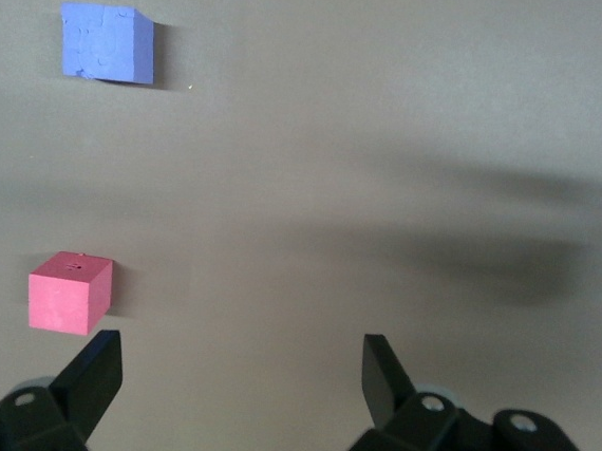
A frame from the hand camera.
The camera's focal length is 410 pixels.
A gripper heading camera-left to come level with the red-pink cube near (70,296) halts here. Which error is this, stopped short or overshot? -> stopped short
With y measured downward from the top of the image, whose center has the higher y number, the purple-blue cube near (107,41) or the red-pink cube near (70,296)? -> the red-pink cube
